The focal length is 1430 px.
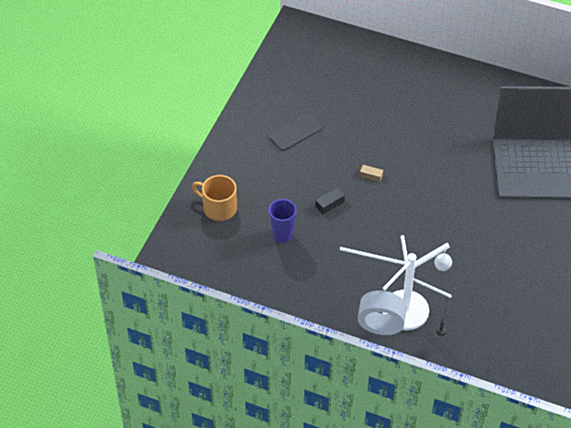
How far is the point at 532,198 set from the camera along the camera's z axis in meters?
3.772

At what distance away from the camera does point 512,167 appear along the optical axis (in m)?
3.828

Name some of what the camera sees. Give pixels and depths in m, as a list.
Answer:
- box (329, 201): 3.732 m
- block (371, 173): 3.802 m

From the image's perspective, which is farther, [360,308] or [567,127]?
[567,127]

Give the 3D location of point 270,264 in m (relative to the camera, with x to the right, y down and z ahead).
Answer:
(-0.038, 0.128, 3.645)

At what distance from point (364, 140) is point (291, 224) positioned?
41.0 centimetres

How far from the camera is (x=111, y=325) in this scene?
142.19 inches

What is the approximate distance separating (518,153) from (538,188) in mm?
126

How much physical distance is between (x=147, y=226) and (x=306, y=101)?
934mm

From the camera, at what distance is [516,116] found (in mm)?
3827

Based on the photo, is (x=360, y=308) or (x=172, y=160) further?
(x=172, y=160)

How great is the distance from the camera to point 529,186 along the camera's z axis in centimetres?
378.7

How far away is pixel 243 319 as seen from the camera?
3341 mm

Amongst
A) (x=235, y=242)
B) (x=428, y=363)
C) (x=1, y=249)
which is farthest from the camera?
(x=1, y=249)

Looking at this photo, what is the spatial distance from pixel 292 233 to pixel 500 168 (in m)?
0.600

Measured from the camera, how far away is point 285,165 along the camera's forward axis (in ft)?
12.620

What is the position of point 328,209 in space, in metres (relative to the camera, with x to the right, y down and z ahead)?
(0.113, -0.013, 3.741)

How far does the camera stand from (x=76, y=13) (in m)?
5.297
